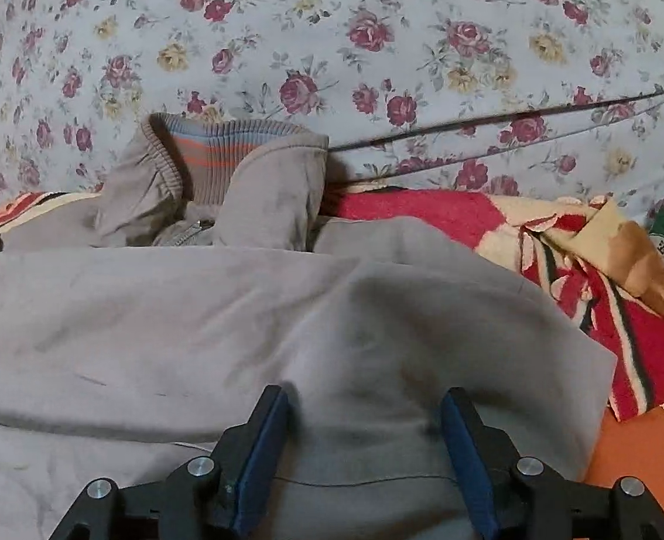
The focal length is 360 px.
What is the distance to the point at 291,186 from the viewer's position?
0.575ft

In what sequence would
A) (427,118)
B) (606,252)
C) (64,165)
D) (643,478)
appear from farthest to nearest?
(64,165) > (427,118) > (606,252) > (643,478)

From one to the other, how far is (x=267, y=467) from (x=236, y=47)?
0.25 m

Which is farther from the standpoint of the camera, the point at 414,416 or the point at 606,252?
the point at 606,252

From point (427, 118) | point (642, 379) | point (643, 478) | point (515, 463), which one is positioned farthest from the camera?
point (427, 118)

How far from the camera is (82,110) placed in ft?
0.79

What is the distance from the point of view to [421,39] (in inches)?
7.78

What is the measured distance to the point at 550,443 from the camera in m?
0.10

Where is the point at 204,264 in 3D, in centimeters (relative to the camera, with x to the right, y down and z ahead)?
(-4.7, -0.3, 12.9)

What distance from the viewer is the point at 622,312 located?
0.481 ft

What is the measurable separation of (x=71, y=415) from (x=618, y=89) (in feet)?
1.19

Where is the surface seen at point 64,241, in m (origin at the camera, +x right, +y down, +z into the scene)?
(-0.185, -0.025, 0.199)

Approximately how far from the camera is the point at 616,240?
0.17 meters

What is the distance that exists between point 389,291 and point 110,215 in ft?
0.65

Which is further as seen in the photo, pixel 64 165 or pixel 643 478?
pixel 64 165

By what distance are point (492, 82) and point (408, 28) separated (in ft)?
0.22

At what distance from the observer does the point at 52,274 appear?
125 mm

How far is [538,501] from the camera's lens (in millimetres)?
53

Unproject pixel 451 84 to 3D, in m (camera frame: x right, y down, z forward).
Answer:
(0.074, -0.122, 0.203)

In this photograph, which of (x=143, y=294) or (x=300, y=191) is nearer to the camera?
(x=143, y=294)

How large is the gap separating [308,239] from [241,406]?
0.300ft

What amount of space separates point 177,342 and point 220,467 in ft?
0.19

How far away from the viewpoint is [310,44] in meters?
0.21
